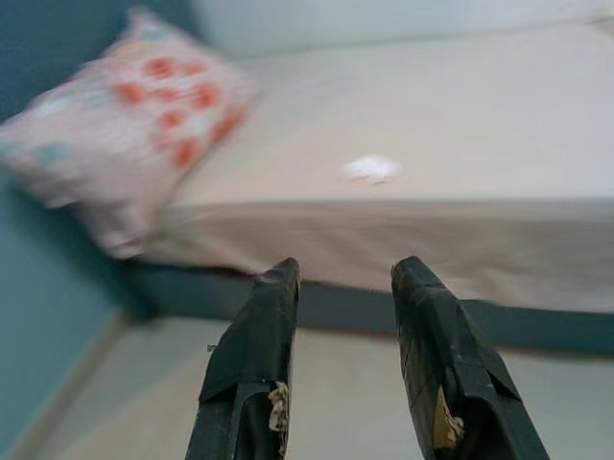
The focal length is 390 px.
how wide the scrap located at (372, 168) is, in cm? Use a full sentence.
A grasp on the scrap located at (372, 168) requires a jaw opening of about 11.1 centimetres.

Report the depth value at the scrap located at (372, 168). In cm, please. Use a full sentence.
Seen from the camera, the scrap located at (372, 168) lies at a depth of 76.9 centimetres.

